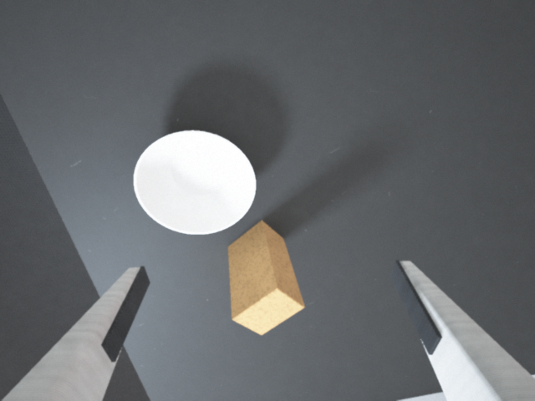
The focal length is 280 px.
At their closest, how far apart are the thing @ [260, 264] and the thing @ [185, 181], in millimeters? 43 millimetres.
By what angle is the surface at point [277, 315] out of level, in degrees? 0 degrees.
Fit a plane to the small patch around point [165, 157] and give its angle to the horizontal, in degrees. 43 degrees.
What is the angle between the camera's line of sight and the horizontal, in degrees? 56 degrees.
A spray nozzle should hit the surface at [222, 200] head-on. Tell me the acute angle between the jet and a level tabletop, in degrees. 46 degrees.
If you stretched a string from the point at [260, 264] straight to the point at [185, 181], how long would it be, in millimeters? 118 millimetres.
